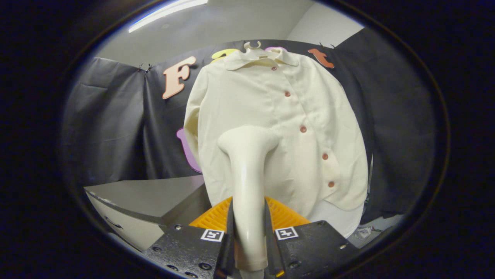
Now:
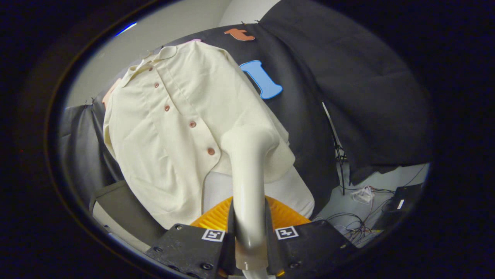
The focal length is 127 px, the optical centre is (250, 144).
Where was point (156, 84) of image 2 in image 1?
[286, 92]
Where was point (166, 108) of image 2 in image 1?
[301, 127]
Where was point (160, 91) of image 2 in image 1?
[294, 104]
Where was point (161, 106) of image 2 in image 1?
[295, 123]
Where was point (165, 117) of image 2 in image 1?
[300, 137]
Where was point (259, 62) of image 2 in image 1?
hidden
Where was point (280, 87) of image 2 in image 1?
hidden
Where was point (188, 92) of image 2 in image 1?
[323, 120]
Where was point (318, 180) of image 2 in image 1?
hidden
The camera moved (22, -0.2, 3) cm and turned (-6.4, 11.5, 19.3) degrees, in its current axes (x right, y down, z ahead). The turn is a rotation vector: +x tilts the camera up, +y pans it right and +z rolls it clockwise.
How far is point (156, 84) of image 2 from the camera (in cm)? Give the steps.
Match in image 1: (286, 92)
Lens distortion: too large to triangulate
Estimated depth ≈ 22.4 cm
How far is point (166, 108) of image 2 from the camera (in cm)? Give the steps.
Match in image 1: (301, 127)
Lens distortion: too large to triangulate
Estimated depth ≈ 22.6 cm
